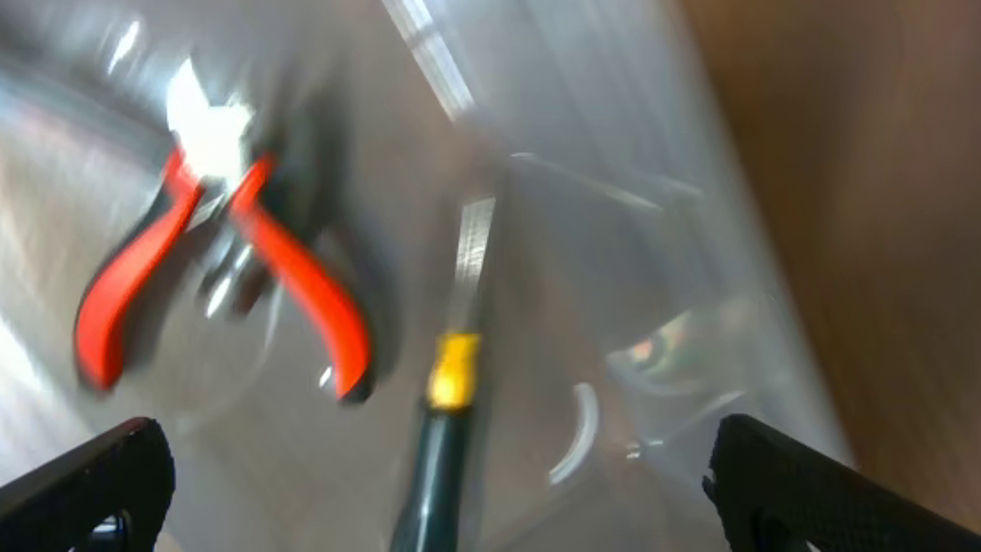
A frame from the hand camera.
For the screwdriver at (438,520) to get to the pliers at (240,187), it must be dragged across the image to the left.
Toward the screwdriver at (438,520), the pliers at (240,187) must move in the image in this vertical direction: down.
